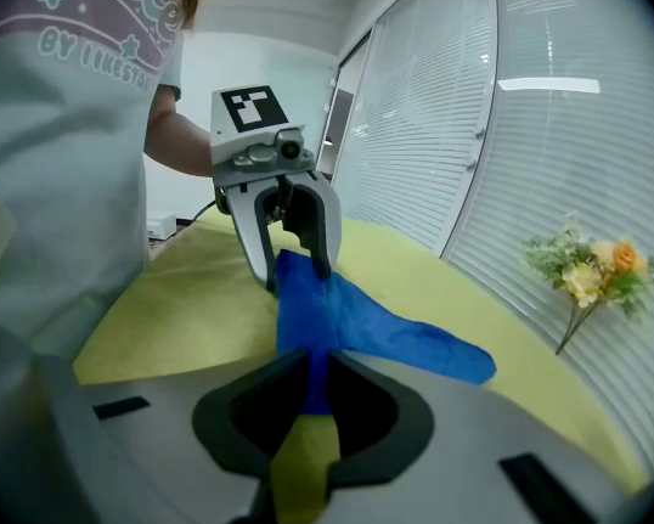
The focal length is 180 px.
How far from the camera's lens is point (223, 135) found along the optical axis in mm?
119

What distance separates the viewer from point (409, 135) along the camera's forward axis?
2.066 ft

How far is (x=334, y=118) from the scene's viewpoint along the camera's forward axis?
6.059 ft

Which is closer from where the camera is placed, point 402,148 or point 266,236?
point 266,236

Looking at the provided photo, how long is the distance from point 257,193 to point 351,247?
0.817 feet

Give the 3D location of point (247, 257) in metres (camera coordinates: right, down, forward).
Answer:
(-0.062, -0.004, 0.135)

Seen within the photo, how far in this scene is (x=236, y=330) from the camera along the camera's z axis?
128mm

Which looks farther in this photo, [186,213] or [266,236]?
[186,213]

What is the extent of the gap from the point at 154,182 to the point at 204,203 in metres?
0.72

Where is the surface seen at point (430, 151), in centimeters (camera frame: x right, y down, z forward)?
(36.4, -37.9, 53.2)

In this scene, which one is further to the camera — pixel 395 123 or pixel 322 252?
pixel 395 123

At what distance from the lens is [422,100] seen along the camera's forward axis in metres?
0.54

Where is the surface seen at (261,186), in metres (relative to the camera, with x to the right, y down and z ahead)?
(-0.059, -0.069, 0.153)

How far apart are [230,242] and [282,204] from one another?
11.6 cm

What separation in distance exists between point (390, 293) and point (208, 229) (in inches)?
11.96

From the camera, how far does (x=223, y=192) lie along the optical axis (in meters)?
0.15

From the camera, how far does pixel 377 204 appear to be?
2.727 ft

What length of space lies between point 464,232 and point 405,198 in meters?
0.28

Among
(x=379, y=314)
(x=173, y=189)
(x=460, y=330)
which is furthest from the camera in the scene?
(x=173, y=189)

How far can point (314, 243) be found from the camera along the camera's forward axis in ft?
0.54

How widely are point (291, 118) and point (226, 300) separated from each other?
0.596 ft

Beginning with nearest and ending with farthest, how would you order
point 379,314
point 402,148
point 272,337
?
point 272,337 → point 379,314 → point 402,148

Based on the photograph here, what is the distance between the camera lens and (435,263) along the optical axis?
433 mm
